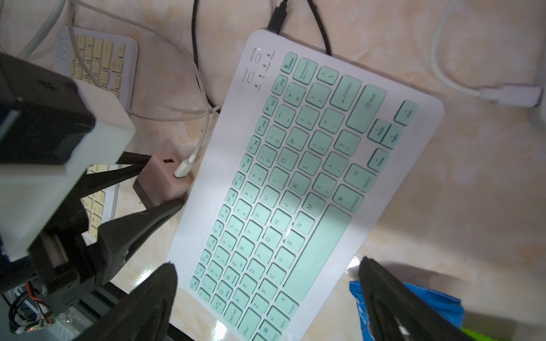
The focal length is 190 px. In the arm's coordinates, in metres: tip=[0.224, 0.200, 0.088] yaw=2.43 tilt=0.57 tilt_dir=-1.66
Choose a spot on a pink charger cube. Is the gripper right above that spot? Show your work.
Pink charger cube: pixel (165, 180)
Where the gripper would land: (295, 228)
Offset right in the image ≈ -0.121 m
Offset up in the image ≈ 0.034 m
Image right, in the arm's axes = (cos(yaw), sin(yaw)) = (cos(2.43), sin(2.43)) = (-0.757, 0.653)
Image up, in the arm's axes = (-sin(yaw), cos(yaw)) = (-0.653, -0.757)
Move = offset right × image right + offset up × image up = -0.121 × (-0.757, 0.653) + 0.034 × (-0.653, -0.757) = (0.069, -0.105) m
Goal = tip + move = (0.224, 0.200) + (0.069, -0.105) = (0.293, 0.095) m
Length of the move = √(0.069² + (-0.105)²) = 0.126 m
Lined up (within 0.02 m)? 0.126 ≥ 0.02, so no
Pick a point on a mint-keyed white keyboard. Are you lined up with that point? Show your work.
Mint-keyed white keyboard: pixel (310, 176)
Where the gripper would land: (295, 228)
Offset right in the image ≈ 0.011 m
Offset up in the image ≈ 0.040 m
Image right, in the arm's axes = (cos(yaw), sin(yaw)) = (cos(2.43), sin(2.43)) = (-0.757, 0.653)
Image up, in the arm's axes = (-sin(yaw), cos(yaw)) = (-0.653, -0.757)
Move = offset right × image right + offset up × image up = 0.011 × (-0.757, 0.653) + 0.040 × (-0.653, -0.757) = (-0.034, -0.023) m
Goal = tip + move = (0.224, 0.200) + (-0.034, -0.023) = (0.190, 0.177) m
Length of the move = √((-0.034)² + (-0.023)²) = 0.041 m
Lined up (within 0.02 m)? 0.041 ≥ 0.02, so no
